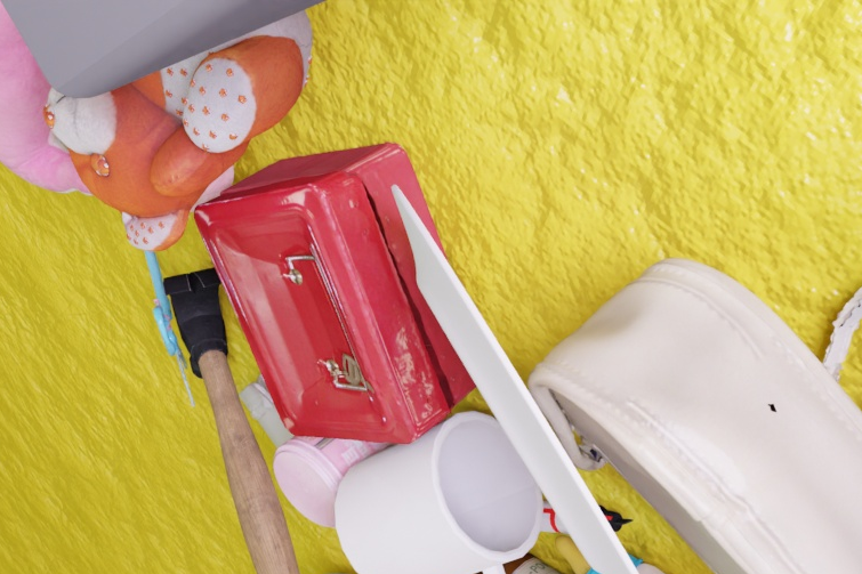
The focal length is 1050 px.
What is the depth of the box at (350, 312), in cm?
60.4
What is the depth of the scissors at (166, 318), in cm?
78.2
